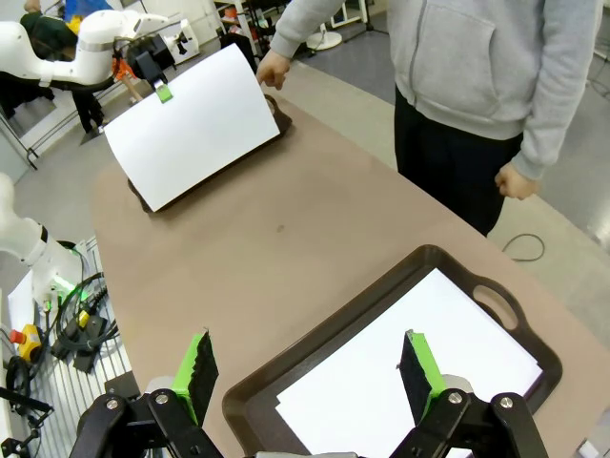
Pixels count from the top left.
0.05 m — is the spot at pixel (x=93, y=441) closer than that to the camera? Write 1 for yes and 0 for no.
0
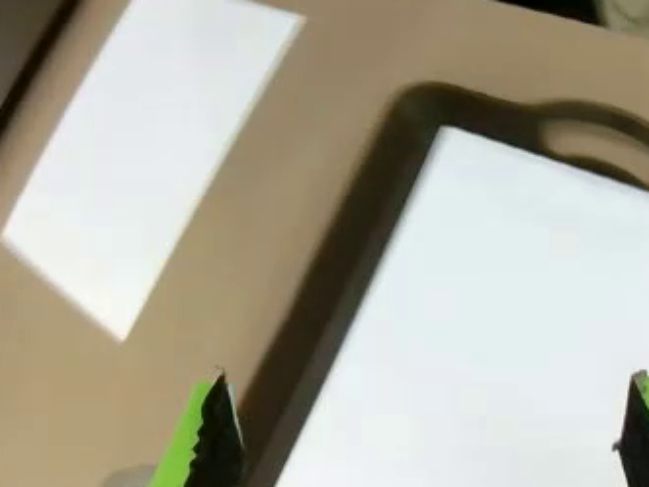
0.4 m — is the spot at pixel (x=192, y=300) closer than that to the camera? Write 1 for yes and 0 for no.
0
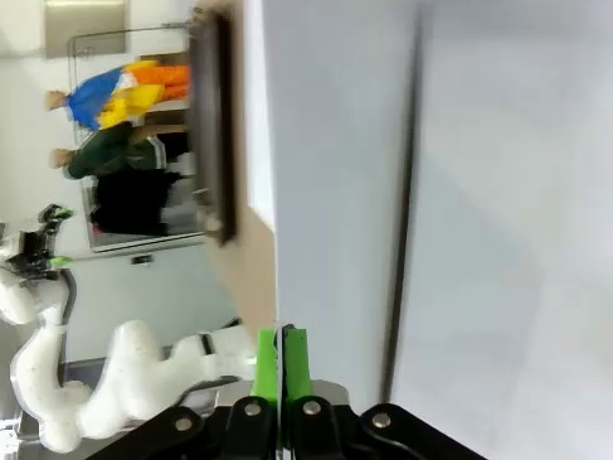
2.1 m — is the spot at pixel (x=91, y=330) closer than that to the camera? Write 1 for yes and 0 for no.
0
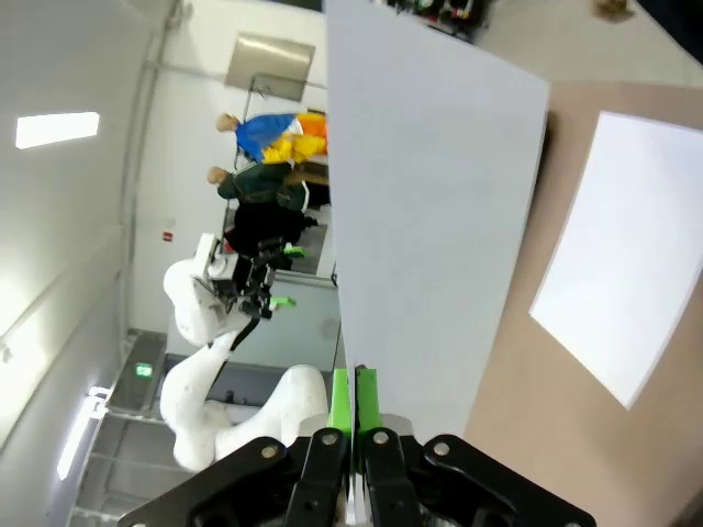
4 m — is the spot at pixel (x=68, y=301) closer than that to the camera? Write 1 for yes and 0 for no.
1
